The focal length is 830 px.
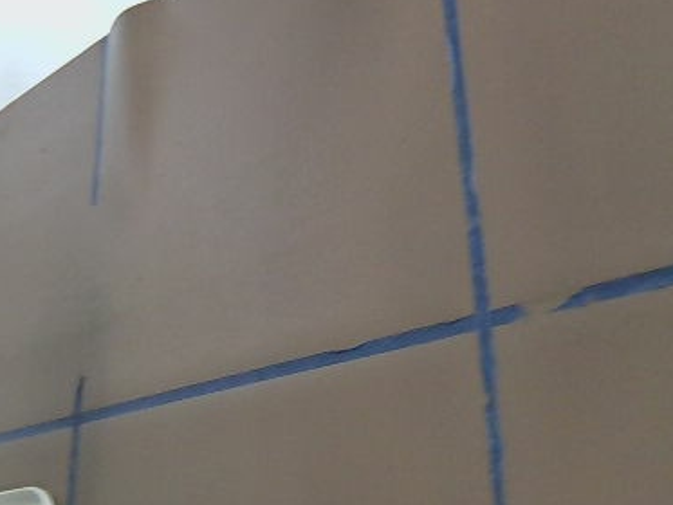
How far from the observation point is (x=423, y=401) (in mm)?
496

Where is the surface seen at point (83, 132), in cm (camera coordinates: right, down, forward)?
(-25.8, -12.3, 84.3)

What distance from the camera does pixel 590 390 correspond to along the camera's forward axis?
0.434 meters

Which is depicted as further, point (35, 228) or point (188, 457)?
point (35, 228)

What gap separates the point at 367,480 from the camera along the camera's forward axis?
505mm

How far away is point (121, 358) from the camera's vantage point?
2.288ft

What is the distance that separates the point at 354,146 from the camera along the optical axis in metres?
0.589

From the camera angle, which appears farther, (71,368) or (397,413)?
(71,368)

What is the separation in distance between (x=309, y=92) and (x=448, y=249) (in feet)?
0.628

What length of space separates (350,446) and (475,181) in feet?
0.595

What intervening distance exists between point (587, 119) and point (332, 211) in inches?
7.26

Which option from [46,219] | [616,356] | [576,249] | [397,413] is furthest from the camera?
[46,219]

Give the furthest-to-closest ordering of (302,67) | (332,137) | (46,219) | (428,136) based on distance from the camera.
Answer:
1. (46,219)
2. (302,67)
3. (332,137)
4. (428,136)

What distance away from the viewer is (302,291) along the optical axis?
22.98 inches

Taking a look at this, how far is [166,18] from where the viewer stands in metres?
0.796

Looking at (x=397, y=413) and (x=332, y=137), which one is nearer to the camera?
(x=397, y=413)

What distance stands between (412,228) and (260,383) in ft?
0.511

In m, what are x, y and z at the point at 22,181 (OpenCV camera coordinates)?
(-0.345, -0.079, 0.901)

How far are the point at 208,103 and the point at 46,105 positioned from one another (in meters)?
0.291

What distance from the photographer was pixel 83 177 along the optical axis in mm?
819

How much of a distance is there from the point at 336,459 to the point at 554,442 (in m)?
0.146

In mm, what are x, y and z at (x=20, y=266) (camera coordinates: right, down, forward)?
(-330, 14, 854)

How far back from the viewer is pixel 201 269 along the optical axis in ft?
2.171
